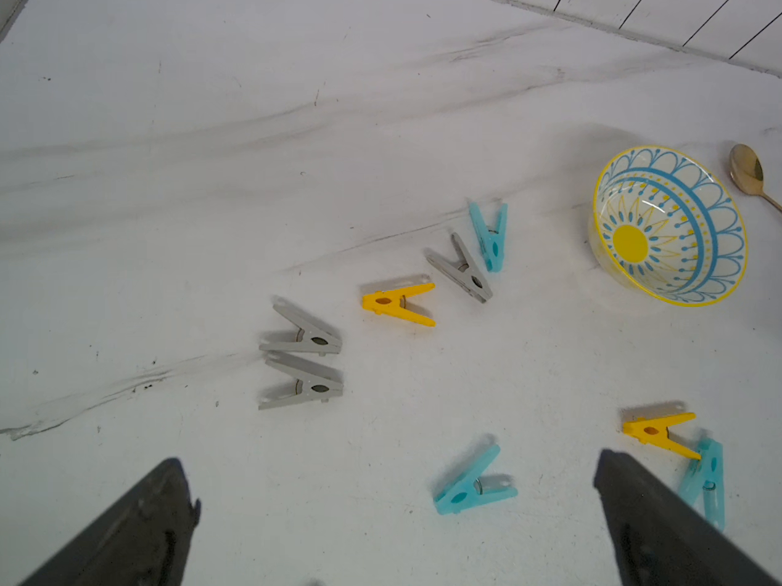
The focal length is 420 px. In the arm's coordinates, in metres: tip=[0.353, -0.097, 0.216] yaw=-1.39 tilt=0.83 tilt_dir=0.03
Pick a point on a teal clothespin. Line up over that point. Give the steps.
Teal clothespin: at (489, 236)
Where the gripper would land: (334, 424)
Gap right in the picture: about 0.119 m
Gap up in the picture: about 0.130 m
Picture right, in the arm's axes = (cos(yaw), sin(yaw)) = (cos(-1.39), sin(-1.39)) = (0.180, -0.984)
Picture up, in the arm's axes = (-sin(yaw), cos(yaw)) = (0.984, 0.180)
Move = gap right * picture right + gap up * picture up = 0.119 * (0.180, -0.984) + 0.130 * (0.984, 0.180) = (0.149, -0.094) m
Target = tip + move = (0.353, -0.097) + (0.149, -0.094) = (0.502, -0.191) m
Distance to move = sqrt(0.149^2 + (-0.094)^2) = 0.176 m
Already lined up (within 0.02 m)? 0.176 >= 0.02, so no
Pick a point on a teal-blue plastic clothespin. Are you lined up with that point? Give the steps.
Teal-blue plastic clothespin: at (464, 493)
Where the gripper would land: (334, 424)
Gap right in the picture: about 0.086 m
Gap up in the picture: about -0.039 m
Picture right, in the arm's axes = (cos(yaw), sin(yaw)) = (cos(-1.39), sin(-1.39)) = (0.180, -0.984)
Picture up, in the arm's axes = (-sin(yaw), cos(yaw)) = (0.984, 0.180)
Move = gap right * picture right + gap up * picture up = 0.086 * (0.180, -0.984) + (-0.039) * (0.984, 0.180) = (-0.023, -0.092) m
Target = tip + move = (0.353, -0.097) + (-0.023, -0.092) = (0.330, -0.189) m
Distance to move = sqrt((-0.023)^2 + (-0.092)^2) = 0.095 m
Lined up (within 0.02 m)? 0.095 >= 0.02, so no
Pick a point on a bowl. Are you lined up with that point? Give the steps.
Bowl: at (666, 223)
Where the gripper would land: (334, 424)
Gap right in the picture: about 0.274 m
Gap up in the picture: about 0.146 m
Picture right, in the arm's axes = (cos(yaw), sin(yaw)) = (cos(-1.39), sin(-1.39)) = (0.180, -0.984)
Picture up, in the arm's axes = (-sin(yaw), cos(yaw)) = (0.984, 0.180)
Move = gap right * picture right + gap up * picture up = 0.274 * (0.180, -0.984) + 0.146 * (0.984, 0.180) = (0.193, -0.243) m
Target = tip + move = (0.353, -0.097) + (0.193, -0.243) = (0.546, -0.340) m
Distance to move = sqrt(0.193^2 + (-0.243)^2) = 0.310 m
Lined up (within 0.02 m)? 0.310 >= 0.02, so no
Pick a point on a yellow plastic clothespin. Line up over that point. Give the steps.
Yellow plastic clothespin: at (386, 303)
Where the gripper would land: (334, 424)
Gap right in the picture: about 0.036 m
Gap up in the picture: about 0.078 m
Picture right, in the arm's axes = (cos(yaw), sin(yaw)) = (cos(-1.39), sin(-1.39)) = (0.180, -0.984)
Picture up, in the arm's axes = (-sin(yaw), cos(yaw)) = (0.984, 0.180)
Move = gap right * picture right + gap up * picture up = 0.036 * (0.180, -0.984) + 0.078 * (0.984, 0.180) = (0.083, -0.021) m
Target = tip + move = (0.353, -0.097) + (0.083, -0.021) = (0.436, -0.118) m
Distance to move = sqrt(0.083^2 + (-0.021)^2) = 0.086 m
Already lined up (within 0.02 m)? 0.086 >= 0.02, so no
